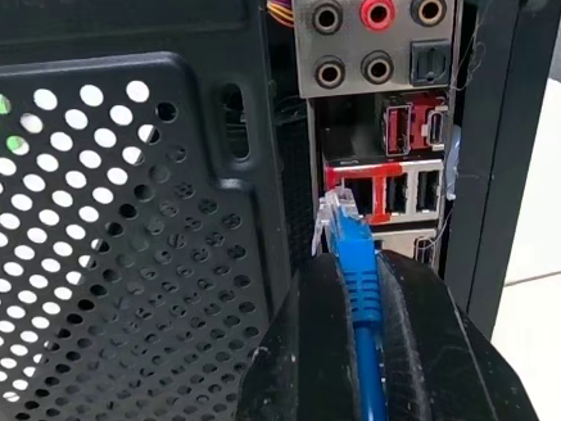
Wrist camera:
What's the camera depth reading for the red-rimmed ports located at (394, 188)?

approx. 14.2 centimetres

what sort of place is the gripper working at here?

the back of a computer case

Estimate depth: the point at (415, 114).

approx. 13.1 centimetres

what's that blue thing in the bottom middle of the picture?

it's a blue network cable with a clear plastic plug on its end.

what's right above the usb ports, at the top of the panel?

round audio jacks

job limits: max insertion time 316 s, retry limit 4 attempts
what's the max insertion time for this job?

316 s

